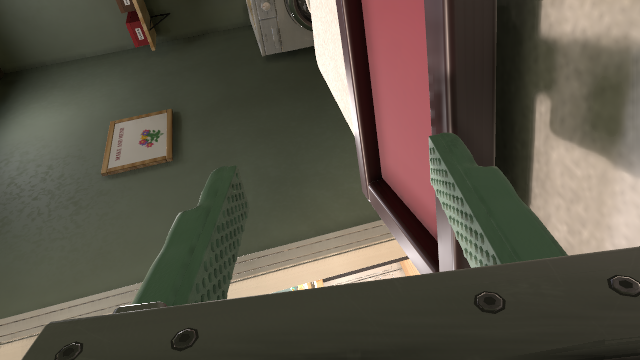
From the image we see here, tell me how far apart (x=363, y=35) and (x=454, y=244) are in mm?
162

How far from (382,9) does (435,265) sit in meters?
0.148

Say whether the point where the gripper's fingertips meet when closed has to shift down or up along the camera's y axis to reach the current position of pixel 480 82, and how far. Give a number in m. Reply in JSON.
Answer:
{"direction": "up", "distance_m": 0.034}

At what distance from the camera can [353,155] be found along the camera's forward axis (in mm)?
1884

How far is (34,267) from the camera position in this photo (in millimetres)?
1596

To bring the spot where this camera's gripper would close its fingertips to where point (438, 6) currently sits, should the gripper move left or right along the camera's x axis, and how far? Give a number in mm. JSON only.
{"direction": "right", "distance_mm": 37}

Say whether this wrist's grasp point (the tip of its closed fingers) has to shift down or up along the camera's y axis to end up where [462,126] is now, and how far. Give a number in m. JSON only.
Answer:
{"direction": "up", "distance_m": 0.018}

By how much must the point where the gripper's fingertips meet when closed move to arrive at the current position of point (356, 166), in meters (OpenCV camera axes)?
(0.150, -0.055, 1.668)

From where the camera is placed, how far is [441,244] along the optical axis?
0.208 metres

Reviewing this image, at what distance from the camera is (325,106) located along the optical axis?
2.176 meters

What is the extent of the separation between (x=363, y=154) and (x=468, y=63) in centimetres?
17.1

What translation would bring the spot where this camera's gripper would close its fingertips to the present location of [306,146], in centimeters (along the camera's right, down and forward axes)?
(-6.8, -15.1, 179.6)

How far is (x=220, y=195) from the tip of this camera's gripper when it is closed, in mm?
45

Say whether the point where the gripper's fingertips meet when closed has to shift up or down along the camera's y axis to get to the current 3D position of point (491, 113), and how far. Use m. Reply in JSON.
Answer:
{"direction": "up", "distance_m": 0.024}

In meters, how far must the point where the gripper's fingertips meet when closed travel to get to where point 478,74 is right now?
0.066

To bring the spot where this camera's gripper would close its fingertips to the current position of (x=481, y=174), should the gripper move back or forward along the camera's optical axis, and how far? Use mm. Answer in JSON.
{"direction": "back", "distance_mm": 39}

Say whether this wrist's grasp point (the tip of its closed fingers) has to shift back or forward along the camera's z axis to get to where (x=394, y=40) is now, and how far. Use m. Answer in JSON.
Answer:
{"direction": "forward", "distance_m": 0.076}

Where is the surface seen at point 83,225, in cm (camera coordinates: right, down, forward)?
(-95.5, 18.4, 172.9)

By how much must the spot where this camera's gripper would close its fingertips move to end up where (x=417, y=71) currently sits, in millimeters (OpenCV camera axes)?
(44, -53, 55)

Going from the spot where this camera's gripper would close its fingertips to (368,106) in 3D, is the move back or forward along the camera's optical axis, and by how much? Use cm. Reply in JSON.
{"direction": "forward", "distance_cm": 14.7}
